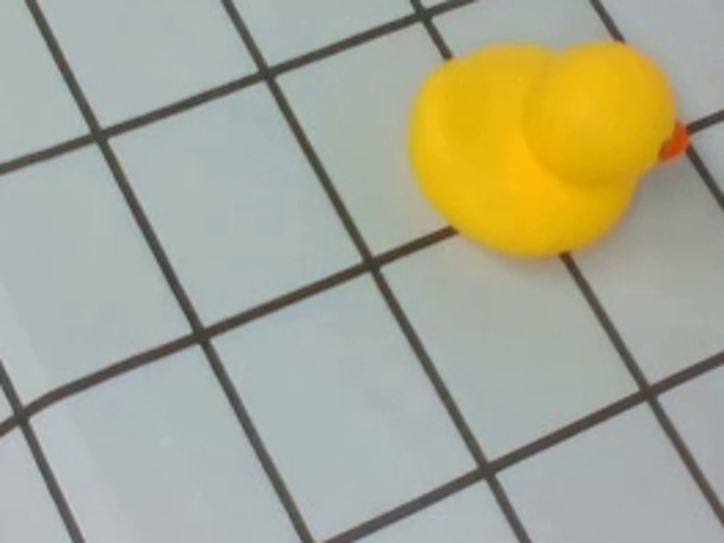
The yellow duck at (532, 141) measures 6.1 cm across.
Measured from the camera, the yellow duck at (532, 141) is 35.0 cm away.
